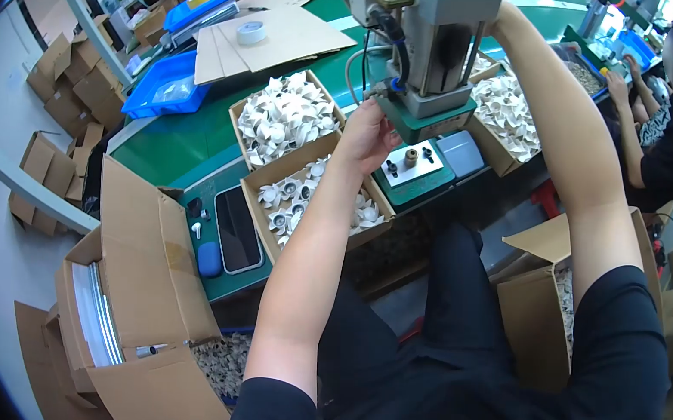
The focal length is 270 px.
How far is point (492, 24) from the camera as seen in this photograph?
20.4cm

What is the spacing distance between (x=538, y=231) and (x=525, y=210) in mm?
786

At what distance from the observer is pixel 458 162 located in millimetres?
445

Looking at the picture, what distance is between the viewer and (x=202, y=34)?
2.247 feet

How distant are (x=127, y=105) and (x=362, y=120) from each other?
0.897 metres

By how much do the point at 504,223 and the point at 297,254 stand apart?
3.733 ft

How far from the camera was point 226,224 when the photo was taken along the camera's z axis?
0.476 meters

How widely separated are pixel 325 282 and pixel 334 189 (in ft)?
0.403

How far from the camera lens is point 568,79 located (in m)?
0.170

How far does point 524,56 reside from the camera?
197 mm

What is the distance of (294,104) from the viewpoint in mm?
452

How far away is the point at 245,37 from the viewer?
619 millimetres

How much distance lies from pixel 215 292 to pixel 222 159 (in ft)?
0.916

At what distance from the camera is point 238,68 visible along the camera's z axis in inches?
22.02

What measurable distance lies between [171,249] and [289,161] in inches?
10.74

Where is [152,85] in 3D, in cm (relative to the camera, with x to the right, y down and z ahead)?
(-73.4, -46.0, 76.4)

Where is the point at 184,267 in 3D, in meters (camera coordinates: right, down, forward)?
(-0.260, 0.100, 0.392)

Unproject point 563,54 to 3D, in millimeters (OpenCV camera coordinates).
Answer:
(785, -543, 544)
